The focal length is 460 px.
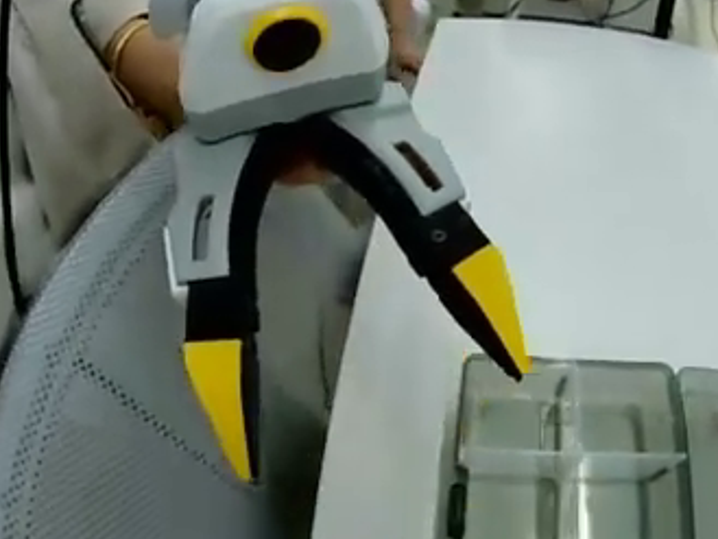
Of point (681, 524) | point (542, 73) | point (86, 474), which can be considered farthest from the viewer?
point (542, 73)

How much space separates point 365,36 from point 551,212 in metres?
0.255

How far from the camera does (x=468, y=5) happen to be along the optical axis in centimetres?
257.0

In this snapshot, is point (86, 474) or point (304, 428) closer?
point (86, 474)

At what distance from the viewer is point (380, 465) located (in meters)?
0.247

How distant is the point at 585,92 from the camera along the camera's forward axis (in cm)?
46.3

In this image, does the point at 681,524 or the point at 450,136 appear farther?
the point at 450,136

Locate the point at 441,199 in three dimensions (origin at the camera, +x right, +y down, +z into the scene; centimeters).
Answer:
(3.0, -2.7, 17.1)

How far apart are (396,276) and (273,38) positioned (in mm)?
223

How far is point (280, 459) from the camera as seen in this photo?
277mm

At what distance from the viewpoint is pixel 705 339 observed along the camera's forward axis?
9.72 inches

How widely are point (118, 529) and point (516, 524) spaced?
21.0cm

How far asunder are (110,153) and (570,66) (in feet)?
1.719

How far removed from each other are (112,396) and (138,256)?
73mm

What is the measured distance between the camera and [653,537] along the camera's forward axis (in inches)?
6.90

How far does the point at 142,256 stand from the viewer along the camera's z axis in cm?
23.4

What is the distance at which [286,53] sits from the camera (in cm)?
14.0

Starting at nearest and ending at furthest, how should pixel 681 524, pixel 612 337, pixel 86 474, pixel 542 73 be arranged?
pixel 681 524, pixel 86 474, pixel 612 337, pixel 542 73

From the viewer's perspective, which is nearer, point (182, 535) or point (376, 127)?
point (376, 127)

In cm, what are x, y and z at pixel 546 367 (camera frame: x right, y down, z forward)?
(9.5, 4.9, 21.8)

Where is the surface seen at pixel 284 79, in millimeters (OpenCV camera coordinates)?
(-29, -67, 153)

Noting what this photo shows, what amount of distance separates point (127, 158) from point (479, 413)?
0.253 metres

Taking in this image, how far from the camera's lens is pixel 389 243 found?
357 mm
